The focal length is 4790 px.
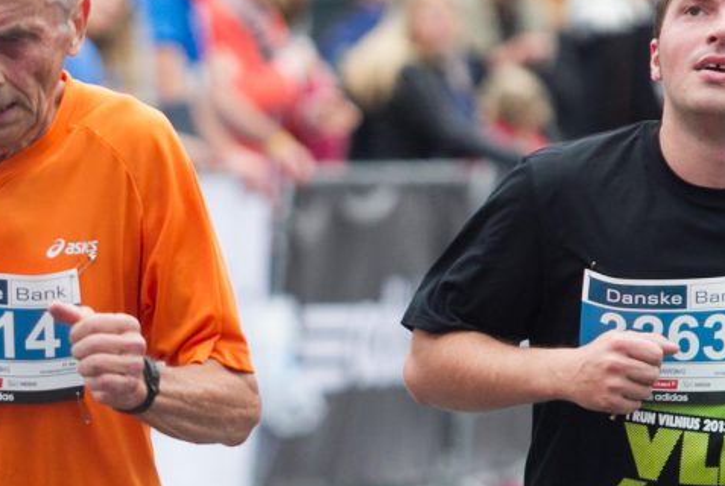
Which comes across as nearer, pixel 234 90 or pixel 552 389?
pixel 552 389

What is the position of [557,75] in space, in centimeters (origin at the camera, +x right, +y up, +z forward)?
(92, 79, 2266)

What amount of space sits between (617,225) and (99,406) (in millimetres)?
897

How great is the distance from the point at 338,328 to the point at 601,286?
11.7m

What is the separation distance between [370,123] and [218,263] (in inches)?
520

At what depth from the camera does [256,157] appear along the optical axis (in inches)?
724

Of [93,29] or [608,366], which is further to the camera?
[93,29]

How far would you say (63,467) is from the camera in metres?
7.22

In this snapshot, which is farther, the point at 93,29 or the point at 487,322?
the point at 93,29

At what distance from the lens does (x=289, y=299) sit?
1865 cm

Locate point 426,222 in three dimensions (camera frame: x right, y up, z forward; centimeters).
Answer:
(26, 8, 1970)

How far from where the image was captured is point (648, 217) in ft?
24.7

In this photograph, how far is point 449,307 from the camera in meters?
7.69

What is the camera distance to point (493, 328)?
7.69 meters

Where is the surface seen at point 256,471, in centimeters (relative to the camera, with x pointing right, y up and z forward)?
(-42, -89, 1872)

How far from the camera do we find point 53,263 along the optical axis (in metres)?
7.20

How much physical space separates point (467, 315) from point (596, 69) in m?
11.4

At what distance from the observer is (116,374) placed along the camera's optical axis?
22.0ft

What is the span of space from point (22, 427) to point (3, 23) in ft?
2.31

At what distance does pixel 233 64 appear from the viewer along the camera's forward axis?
1968 centimetres

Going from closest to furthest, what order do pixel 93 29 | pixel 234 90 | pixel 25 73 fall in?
pixel 25 73 < pixel 93 29 < pixel 234 90

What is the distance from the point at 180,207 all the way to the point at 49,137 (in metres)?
0.23

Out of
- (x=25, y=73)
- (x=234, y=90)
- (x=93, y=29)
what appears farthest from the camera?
(x=234, y=90)
